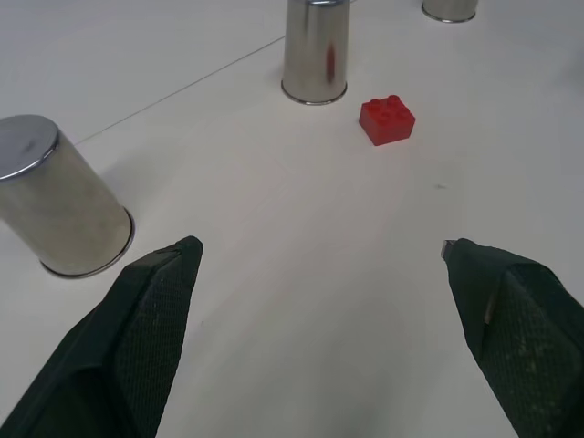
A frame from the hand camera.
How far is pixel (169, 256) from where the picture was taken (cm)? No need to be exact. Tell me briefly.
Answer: Estimated at 8 centimeters.
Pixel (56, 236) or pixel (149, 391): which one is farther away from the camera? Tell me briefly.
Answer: Pixel (56, 236), by depth.
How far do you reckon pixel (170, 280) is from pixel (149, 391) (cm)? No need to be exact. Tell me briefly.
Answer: Best guess: 2 centimeters.
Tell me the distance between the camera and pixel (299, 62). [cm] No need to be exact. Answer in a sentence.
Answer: It's about 30 centimeters away.
